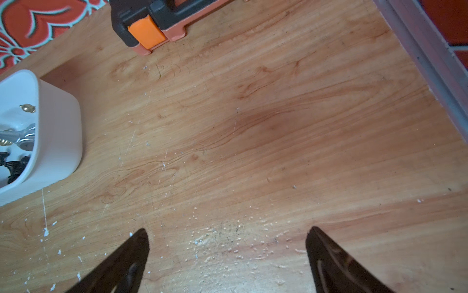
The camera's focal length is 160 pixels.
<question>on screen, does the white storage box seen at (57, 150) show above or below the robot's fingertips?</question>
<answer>In the image, the white storage box seen at (57, 150) is above the robot's fingertips.</answer>
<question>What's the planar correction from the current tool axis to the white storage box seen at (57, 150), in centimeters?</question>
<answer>The alignment correction needed for the white storage box seen at (57, 150) in the gripper's own frame is 24.3 centimeters to the left and 2.4 centimeters down.</answer>
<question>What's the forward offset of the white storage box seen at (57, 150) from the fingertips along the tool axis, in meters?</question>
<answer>About 0.138 meters, forward only.</answer>
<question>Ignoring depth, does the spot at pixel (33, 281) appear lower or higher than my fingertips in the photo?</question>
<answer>The spot at pixel (33, 281) is lower in the photo.</answer>
